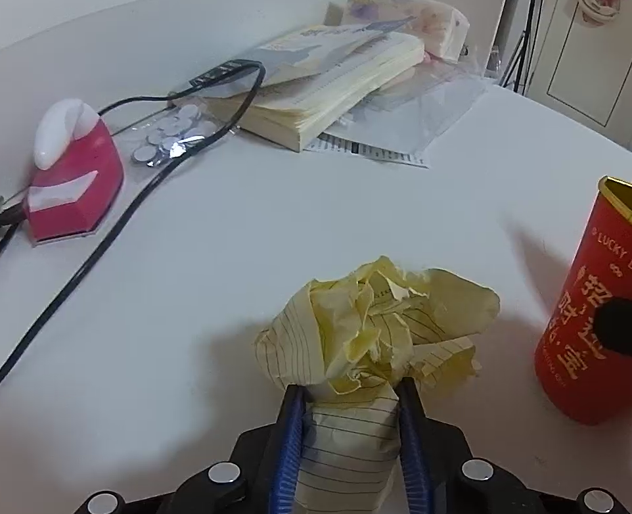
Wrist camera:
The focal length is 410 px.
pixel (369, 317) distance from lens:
11.7 centimetres
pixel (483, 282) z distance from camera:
19.3 centimetres
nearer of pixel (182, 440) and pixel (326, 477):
pixel (326, 477)
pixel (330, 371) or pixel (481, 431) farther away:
pixel (481, 431)
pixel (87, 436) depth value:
12.3 centimetres
